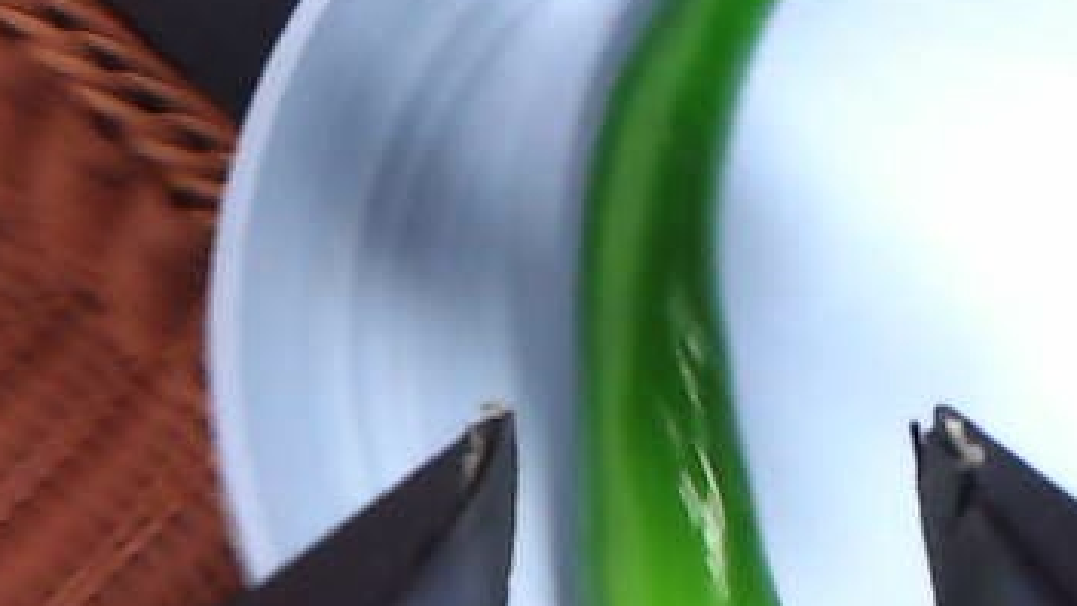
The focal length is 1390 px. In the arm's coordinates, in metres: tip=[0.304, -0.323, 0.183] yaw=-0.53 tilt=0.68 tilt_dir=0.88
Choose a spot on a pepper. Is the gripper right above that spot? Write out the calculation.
Pepper: pixel (686, 420)
Where the gripper would land: (656, 519)
Error right in the picture ≈ 0.004 m
Error up in the picture ≈ 0.014 m
Picture right, in the arm's axes = (cos(yaw), sin(yaw)) = (cos(-0.53), sin(-0.53)) = (0.863, -0.506)
Picture up, in the arm's axes = (-sin(yaw), cos(yaw)) = (0.506, 0.863)
Move = error right · picture right + error up · picture up = 0.004 · (0.863, -0.506) + 0.014 · (0.506, 0.863) = (0.011, 0.010) m
Target = tip + move = (0.304, -0.323) + (0.011, 0.010) = (0.315, -0.313) m
Distance to move = √(0.011² + 0.010²) = 0.015 m
Lined up (within 0.02 m)? 0.015 < 0.02, so yes
